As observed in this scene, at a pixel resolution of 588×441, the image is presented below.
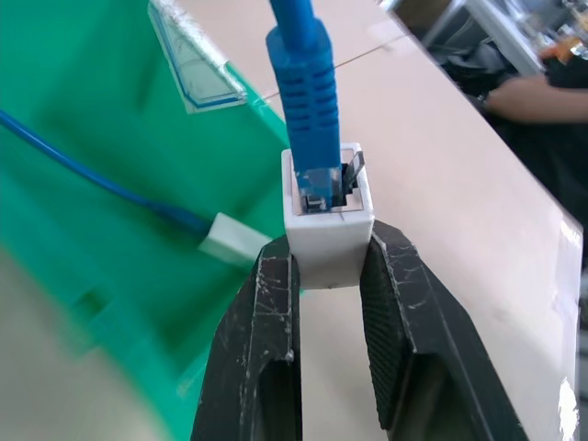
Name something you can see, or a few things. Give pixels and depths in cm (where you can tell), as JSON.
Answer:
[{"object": "blue cable", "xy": [303, 69]}, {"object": "white coupler", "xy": [328, 225], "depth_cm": 7.7}]

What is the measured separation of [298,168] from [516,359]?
329 millimetres

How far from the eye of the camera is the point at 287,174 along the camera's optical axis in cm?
8.4

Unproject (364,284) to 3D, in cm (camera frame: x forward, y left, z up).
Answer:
(8.7, -1.7, -1.5)

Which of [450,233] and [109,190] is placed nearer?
[109,190]

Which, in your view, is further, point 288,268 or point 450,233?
point 450,233

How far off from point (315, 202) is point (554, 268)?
1.501 ft

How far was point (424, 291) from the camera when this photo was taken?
0.216ft

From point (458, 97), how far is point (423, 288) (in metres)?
0.539

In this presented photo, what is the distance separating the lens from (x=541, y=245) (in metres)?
0.432

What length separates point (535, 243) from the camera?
1.404ft

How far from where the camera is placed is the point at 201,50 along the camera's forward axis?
0.180 meters

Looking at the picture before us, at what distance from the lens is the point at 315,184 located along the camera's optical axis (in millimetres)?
75

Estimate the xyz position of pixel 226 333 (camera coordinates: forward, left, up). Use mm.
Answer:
(62, 12, -19)

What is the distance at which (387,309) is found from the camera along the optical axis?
0.217 ft

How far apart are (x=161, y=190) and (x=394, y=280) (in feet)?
0.557

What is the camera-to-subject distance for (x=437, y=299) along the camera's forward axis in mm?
64

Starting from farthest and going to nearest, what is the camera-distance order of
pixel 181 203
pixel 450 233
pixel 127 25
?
pixel 450 233
pixel 181 203
pixel 127 25
